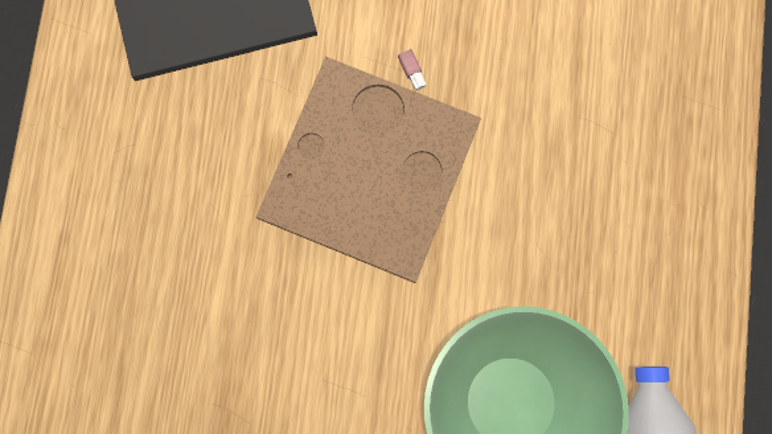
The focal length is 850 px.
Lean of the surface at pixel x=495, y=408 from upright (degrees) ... 90°
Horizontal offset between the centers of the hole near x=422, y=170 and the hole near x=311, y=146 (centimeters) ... 11 centimeters
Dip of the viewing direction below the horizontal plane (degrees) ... 82°
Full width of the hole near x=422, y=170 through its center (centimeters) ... 4 centimeters
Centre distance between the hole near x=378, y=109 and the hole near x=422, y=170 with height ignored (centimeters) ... 8 centimeters
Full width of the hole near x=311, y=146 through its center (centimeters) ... 3 centimeters
